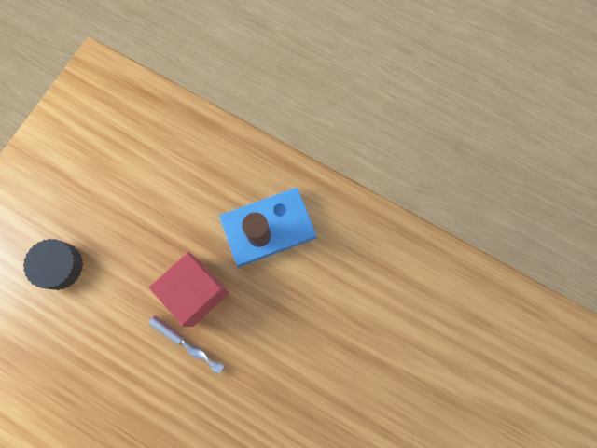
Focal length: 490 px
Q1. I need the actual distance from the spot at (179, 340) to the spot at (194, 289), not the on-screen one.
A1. around 0.06 m

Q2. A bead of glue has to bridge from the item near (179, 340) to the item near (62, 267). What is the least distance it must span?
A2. around 0.08 m

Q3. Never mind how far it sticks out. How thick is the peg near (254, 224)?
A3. around 0.02 m

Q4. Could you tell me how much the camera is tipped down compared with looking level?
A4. around 78°

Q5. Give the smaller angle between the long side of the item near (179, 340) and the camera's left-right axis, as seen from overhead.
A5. around 34°

